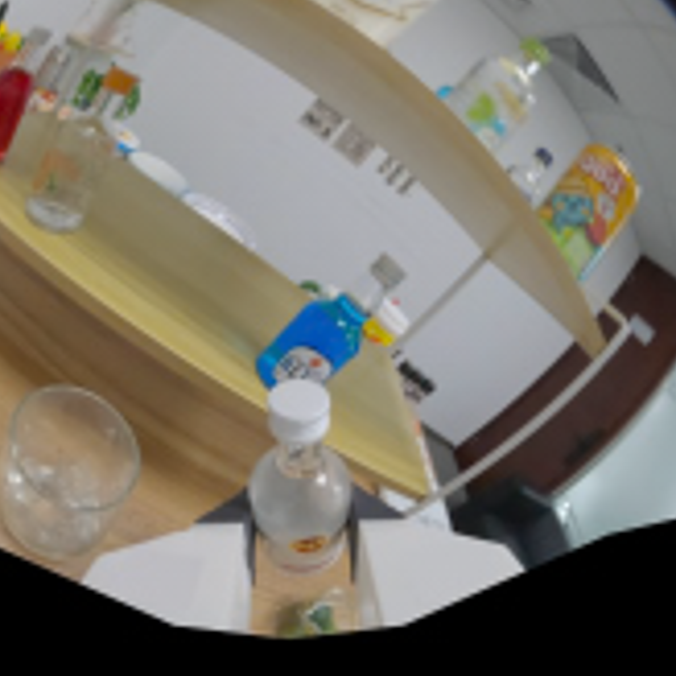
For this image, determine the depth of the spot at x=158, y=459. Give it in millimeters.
282

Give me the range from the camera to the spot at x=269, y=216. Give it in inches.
74.1

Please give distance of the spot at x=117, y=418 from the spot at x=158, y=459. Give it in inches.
6.7

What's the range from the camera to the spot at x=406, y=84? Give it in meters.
0.114

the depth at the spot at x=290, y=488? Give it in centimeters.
9.8

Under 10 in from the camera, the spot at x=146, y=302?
Yes.

